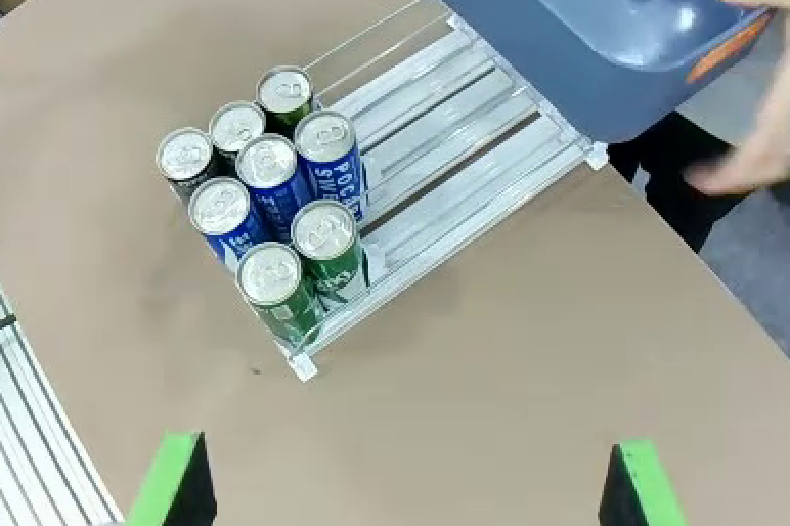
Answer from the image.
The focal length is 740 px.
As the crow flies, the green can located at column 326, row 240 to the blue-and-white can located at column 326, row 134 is 0.096 m.
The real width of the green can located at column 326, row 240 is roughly 0.047 m.
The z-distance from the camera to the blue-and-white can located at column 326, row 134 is 0.606 m.
